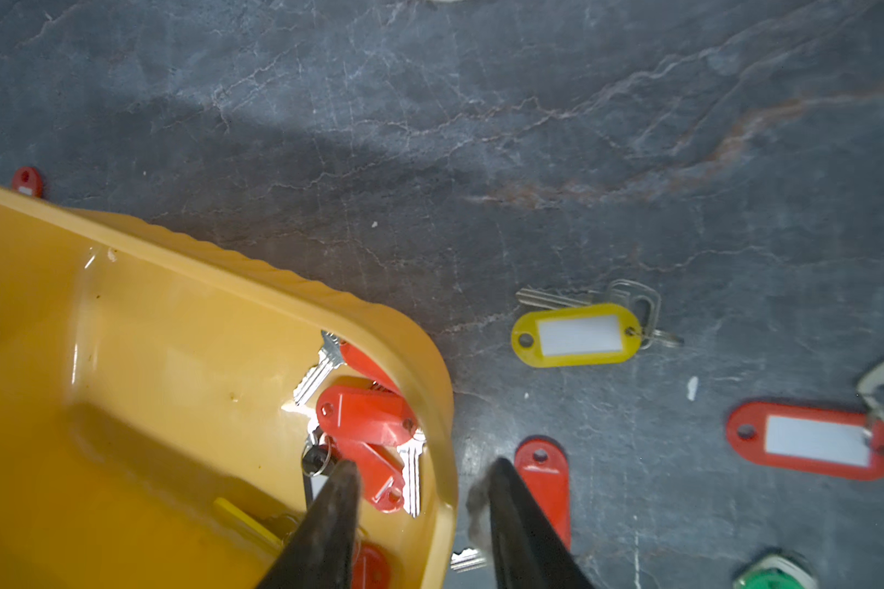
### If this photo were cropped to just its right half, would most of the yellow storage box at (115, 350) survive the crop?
no

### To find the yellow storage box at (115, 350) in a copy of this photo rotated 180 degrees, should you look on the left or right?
right

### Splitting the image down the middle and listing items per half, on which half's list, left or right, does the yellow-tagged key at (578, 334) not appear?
left

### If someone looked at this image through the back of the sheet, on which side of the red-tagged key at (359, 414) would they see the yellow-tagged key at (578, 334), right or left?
left

